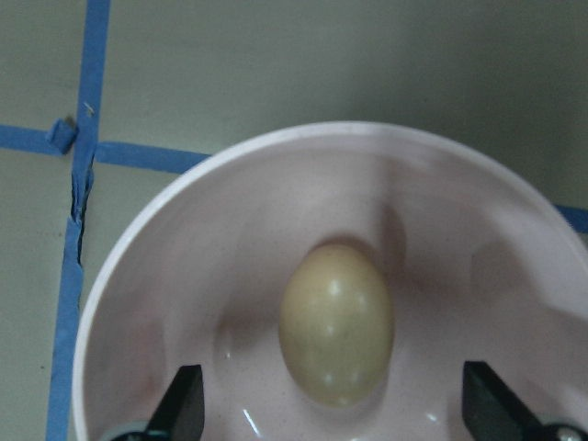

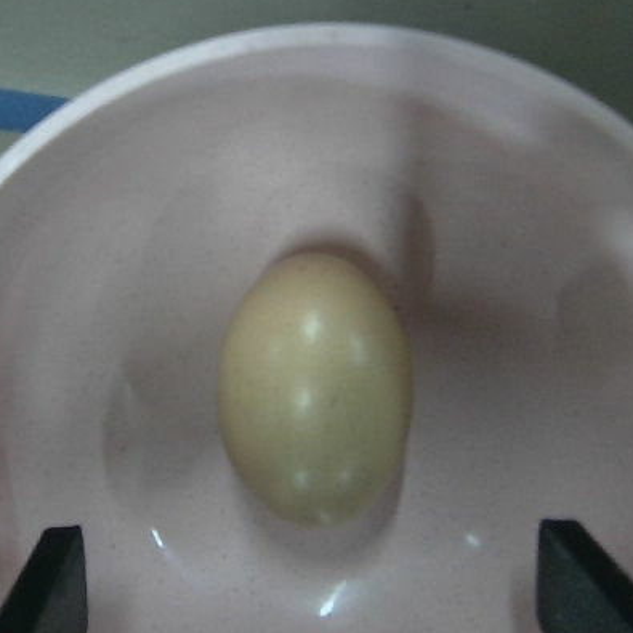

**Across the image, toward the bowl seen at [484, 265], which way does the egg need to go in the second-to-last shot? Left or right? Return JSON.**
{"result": "right"}

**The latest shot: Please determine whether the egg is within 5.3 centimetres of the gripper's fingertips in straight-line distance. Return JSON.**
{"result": true}

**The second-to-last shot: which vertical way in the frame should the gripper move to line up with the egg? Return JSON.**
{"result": "up"}

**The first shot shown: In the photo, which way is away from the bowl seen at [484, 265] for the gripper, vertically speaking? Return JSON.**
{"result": "down"}

